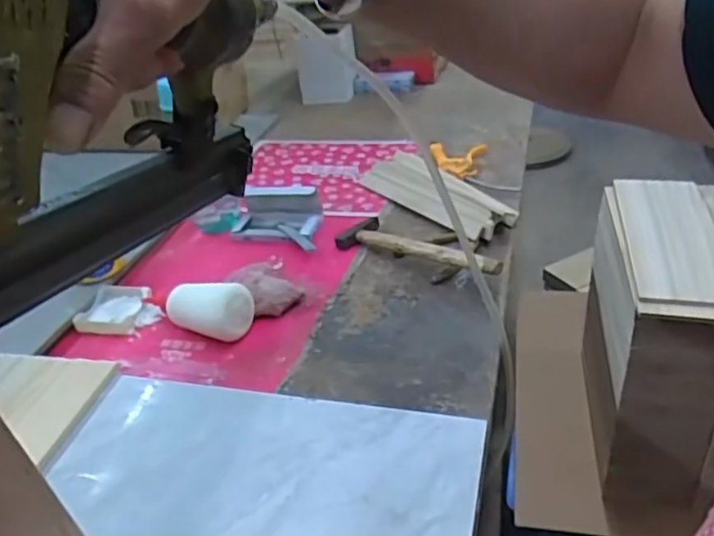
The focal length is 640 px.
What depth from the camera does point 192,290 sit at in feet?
2.439

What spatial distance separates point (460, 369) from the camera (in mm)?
649

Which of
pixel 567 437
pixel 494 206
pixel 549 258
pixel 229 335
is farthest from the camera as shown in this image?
pixel 549 258

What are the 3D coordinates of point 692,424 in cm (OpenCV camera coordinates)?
(37.0, 17.2, 71.5)

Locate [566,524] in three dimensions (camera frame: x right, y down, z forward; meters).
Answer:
(0.307, 0.376, 0.953)

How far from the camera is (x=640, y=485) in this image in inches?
30.94

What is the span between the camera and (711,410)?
698 millimetres

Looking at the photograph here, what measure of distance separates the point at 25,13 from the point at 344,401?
49.0cm

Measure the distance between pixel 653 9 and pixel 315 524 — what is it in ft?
1.373

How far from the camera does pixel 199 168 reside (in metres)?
0.345

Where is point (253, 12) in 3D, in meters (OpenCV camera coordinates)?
(-0.052, -0.127, 0.313)

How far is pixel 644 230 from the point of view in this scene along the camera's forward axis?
826 millimetres

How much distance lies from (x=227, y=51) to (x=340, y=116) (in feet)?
3.651

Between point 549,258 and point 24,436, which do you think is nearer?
point 24,436

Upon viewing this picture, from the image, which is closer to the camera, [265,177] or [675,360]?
[675,360]

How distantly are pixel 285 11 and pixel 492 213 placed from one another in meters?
0.511

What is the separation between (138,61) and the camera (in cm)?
22.1

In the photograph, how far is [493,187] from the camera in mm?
963

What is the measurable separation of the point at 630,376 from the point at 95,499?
541mm

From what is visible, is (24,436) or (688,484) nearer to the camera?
(24,436)

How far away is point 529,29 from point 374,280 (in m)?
0.537

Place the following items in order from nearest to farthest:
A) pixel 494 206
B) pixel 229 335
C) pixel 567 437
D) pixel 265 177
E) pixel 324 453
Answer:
pixel 324 453, pixel 229 335, pixel 494 206, pixel 567 437, pixel 265 177

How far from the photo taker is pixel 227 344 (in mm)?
725
